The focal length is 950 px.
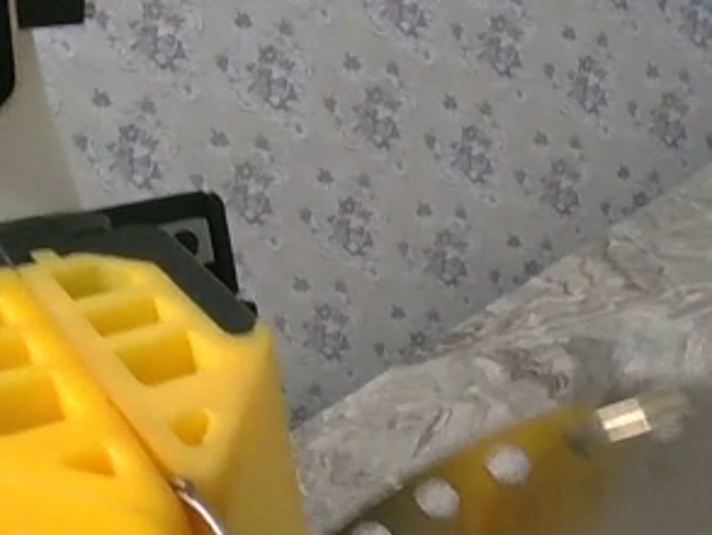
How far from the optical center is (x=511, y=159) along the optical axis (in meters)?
0.79

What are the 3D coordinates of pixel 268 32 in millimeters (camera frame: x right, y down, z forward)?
(-63, -171, 707)

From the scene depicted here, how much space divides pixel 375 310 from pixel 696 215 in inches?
10.25

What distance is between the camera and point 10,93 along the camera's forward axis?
0.16 m

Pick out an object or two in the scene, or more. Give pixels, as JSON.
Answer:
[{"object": "keyring", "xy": [577, 492]}]

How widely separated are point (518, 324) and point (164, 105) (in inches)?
11.89

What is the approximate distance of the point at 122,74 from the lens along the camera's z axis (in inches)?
26.87

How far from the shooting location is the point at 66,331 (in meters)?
0.13

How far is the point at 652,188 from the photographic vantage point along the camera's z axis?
83.2 centimetres

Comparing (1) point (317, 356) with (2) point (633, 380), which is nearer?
(2) point (633, 380)

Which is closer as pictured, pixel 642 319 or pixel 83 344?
pixel 83 344

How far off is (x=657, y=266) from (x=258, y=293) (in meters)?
0.30

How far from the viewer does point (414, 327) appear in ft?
2.59

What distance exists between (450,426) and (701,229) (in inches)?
9.49

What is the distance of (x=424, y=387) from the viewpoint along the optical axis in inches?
26.67

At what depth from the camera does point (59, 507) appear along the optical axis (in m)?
0.10

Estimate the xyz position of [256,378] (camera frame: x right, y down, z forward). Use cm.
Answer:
(-1.3, 1.4, 12.1)

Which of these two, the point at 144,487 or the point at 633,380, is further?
the point at 633,380
